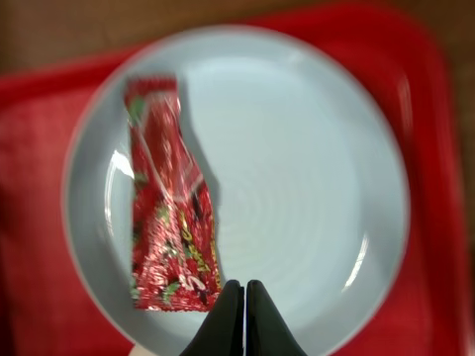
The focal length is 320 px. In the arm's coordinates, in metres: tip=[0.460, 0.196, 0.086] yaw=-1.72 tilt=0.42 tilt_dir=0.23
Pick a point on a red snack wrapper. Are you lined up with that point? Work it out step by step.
Red snack wrapper: at (174, 265)
Where the gripper would land: (269, 233)
Gap right in the picture ~ -0.055 m
Gap up in the picture ~ -0.019 m
Picture right, in the arm's axes = (cos(yaw), sin(yaw)) = (cos(-1.72), sin(-1.72)) = (-0.149, -0.989)
Picture up, in the arm's axes = (-sin(yaw), cos(yaw)) = (0.989, -0.149)
Move = gap right * picture right + gap up * picture up = -0.055 * (-0.149, -0.989) + (-0.019) * (0.989, -0.149) = (-0.011, 0.057) m
New position = tip + move = (0.460, 0.196) + (-0.011, 0.057) = (0.449, 0.253) m
Distance to move = sqrt((-0.011)**2 + 0.057**2) = 0.058 m
Lined up (within 0.02 m)? 0.058 >= 0.02, so no
